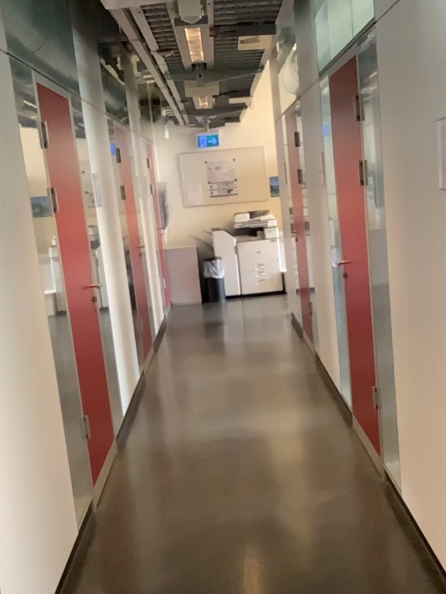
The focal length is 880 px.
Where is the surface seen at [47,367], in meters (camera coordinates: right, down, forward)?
(-0.75, 0.30, 3.82)

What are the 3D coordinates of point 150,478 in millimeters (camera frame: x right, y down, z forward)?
(-405, 1011, 4878)

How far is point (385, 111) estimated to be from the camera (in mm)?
3303

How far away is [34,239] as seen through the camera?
12.6 feet

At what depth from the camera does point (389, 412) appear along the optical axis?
13.1 feet

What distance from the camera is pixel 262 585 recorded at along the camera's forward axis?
3.40 m

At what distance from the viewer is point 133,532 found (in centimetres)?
412

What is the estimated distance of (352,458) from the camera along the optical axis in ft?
16.0

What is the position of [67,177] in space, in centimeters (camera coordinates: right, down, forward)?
(-86, -66, 506)

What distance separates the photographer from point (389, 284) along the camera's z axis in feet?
12.0

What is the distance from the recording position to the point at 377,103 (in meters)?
3.38

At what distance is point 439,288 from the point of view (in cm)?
305
